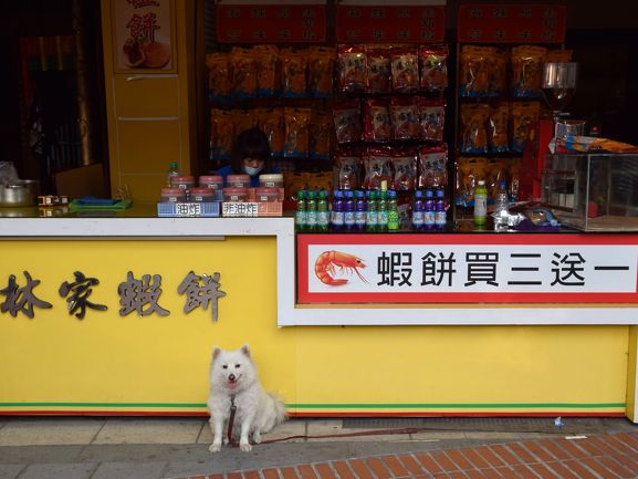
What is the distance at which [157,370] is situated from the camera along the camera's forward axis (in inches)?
159

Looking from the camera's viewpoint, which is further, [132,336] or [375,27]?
[375,27]

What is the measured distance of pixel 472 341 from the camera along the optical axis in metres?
4.00

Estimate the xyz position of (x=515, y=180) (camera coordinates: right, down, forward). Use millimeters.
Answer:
(1827, -544, 6434)

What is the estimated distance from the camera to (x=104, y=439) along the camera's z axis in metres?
3.89

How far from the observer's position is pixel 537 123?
4.54m

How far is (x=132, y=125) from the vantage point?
6386 millimetres

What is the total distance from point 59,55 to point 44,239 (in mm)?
4047

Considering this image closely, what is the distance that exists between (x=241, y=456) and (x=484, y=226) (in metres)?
1.92

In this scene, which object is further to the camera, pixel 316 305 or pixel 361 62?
pixel 361 62

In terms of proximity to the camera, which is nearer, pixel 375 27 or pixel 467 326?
pixel 467 326

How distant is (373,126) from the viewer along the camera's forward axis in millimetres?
6326

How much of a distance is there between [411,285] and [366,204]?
547 millimetres

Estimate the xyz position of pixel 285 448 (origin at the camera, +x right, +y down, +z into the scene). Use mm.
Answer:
(-182, 1143, 3769)

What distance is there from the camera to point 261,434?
391 centimetres

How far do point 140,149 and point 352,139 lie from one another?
1.97 m

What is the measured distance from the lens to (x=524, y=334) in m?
4.00

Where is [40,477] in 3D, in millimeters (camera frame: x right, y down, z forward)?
(-1411, 1204, 3469)

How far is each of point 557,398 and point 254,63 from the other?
391 cm

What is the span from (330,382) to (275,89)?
10.7ft

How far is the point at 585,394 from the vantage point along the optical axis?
406cm
